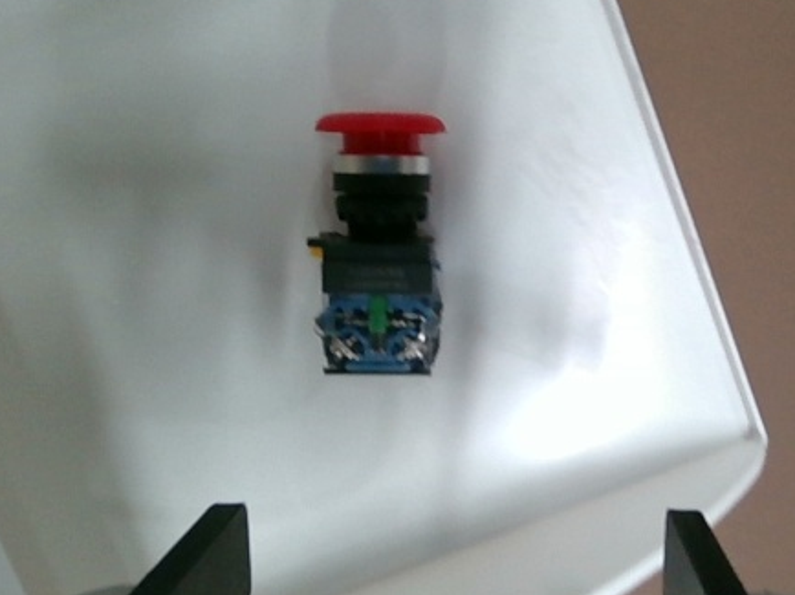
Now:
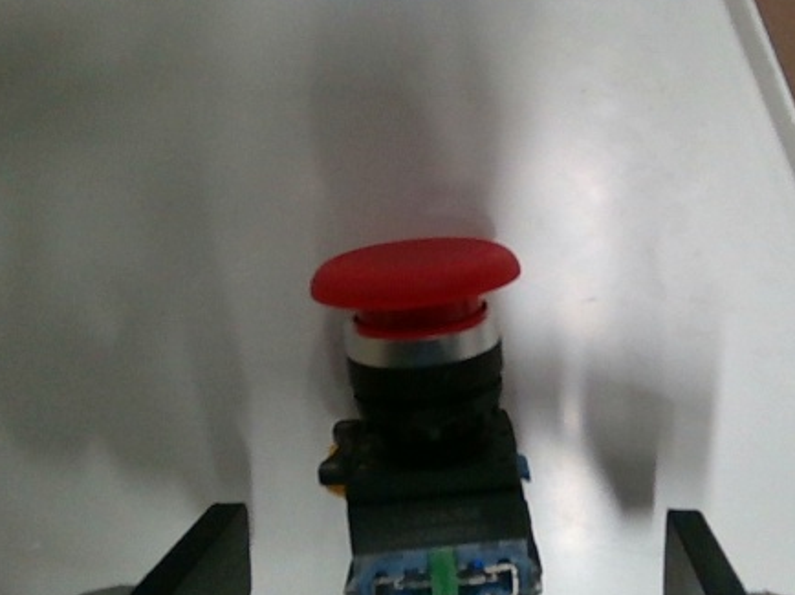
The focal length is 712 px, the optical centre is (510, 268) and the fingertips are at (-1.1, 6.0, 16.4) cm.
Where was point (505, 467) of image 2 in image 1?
[423, 249]
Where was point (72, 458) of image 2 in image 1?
[165, 228]
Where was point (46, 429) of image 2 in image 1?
[153, 207]
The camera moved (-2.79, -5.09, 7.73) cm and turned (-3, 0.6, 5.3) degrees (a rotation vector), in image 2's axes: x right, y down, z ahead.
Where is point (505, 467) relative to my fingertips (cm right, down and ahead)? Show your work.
Match in image 1: (423, 249)
Lens distortion: small
Corrected for the turn = (423, 249) rotated by (3, -0.6, -5.3) degrees = (412, 220)
Disparity in y = 220 − 467 = -247 px
Pixels from centre = 220 − 268 = -48 px
Depth = (focal length × move down − pixels from centre × move ahead) / disparity = (712 × (-5.09) − (-48) × 7.73) / (-247) = (-3624.08 − (-371.04)) / (-247) = -3253.04 / (-247) = 13.2 cm
Right of the camera = (x − centre x) × depth / focal length = (505 − 510) × 13.2 / 712 = -0.1 cm
Down from the camera = (y − centre y) × depth / focal length = (467 − 268) × 13.2 / 712 = 3.7 cm
From the fingertips = (right, down, depth) − fingertips = (-0.1, 3.7, 13.2) − (-1.1, 6.0, 16.4) = (1.0, -2.3, -3.2) cm
Between the fingers? no
